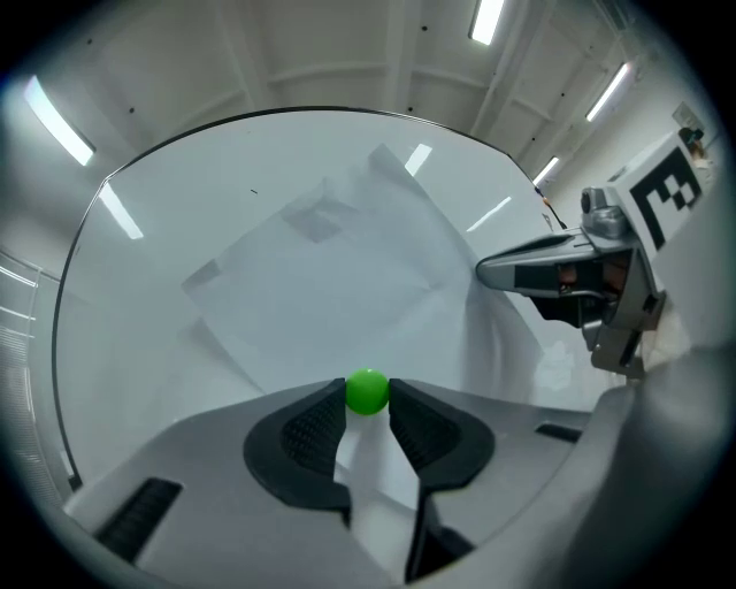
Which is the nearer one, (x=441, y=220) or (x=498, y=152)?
(x=441, y=220)

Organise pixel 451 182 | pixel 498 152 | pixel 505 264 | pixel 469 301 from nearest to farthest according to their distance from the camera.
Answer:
1. pixel 505 264
2. pixel 469 301
3. pixel 451 182
4. pixel 498 152

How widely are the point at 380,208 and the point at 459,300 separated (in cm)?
12.1

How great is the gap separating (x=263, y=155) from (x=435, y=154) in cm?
28.1

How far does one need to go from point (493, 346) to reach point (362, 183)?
0.750 feet

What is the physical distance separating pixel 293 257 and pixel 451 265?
0.148m

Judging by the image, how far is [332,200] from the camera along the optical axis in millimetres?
156

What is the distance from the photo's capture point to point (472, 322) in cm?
15.7

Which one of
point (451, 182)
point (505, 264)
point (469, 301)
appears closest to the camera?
point (505, 264)

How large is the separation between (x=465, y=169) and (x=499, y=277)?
0.861ft

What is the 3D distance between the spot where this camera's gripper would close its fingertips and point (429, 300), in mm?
77

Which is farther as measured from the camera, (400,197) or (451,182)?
(451,182)

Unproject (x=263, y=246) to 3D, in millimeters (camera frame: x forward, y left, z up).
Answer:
(132, 89, 40)

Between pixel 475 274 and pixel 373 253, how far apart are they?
11.5 cm

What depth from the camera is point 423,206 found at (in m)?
0.178

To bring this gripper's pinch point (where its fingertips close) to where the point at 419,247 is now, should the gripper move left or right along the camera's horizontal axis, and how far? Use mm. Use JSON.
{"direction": "right", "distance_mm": 40}

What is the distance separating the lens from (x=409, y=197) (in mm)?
180

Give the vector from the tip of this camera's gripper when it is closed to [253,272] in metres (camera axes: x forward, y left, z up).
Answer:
(0.013, 0.100, 0.071)

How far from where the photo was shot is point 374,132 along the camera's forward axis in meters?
0.240

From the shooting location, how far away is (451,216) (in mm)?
196

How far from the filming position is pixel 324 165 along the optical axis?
18.2 centimetres

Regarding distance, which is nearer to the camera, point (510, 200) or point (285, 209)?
point (285, 209)

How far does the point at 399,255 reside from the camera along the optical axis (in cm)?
15.5

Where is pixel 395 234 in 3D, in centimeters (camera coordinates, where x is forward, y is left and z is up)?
(15.9, -2.5, 5.7)

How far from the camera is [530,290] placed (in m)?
0.109

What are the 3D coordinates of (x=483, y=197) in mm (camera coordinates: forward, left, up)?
(240, -194, 164)
